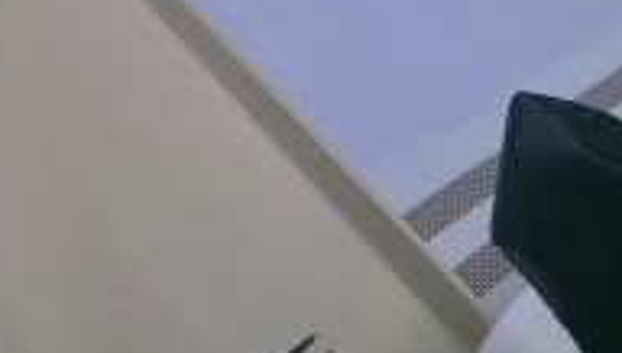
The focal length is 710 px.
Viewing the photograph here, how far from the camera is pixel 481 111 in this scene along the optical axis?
27.8 cm

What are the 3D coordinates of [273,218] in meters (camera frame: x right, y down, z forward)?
(-0.013, 0.013, 0.230)

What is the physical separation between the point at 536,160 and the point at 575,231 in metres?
0.010

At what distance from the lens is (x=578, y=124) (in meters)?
0.091

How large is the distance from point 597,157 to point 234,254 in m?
0.148

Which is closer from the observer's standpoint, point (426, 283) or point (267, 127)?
point (426, 283)

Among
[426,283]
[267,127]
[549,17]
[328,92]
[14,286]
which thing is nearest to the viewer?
[14,286]

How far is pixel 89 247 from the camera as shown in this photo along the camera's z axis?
0.209 meters

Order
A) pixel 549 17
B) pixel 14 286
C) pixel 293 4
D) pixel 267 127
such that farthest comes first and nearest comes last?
1. pixel 549 17
2. pixel 293 4
3. pixel 267 127
4. pixel 14 286

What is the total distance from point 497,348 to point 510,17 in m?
0.173

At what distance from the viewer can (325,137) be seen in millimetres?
253

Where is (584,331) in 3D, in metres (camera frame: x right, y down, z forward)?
(0.030, 0.017, 0.089)

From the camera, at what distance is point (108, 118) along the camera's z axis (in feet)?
0.773

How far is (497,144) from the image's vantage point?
0.270m

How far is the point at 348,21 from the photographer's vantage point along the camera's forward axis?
0.291 m

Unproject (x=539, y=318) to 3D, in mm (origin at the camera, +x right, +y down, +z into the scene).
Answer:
(54, 34, 192)

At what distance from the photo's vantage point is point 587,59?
0.308 metres

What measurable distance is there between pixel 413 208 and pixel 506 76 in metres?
0.081

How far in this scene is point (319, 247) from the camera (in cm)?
22.8

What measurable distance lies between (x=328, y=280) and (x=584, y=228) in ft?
0.462

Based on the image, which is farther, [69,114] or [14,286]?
[69,114]

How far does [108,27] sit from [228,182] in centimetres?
8.1
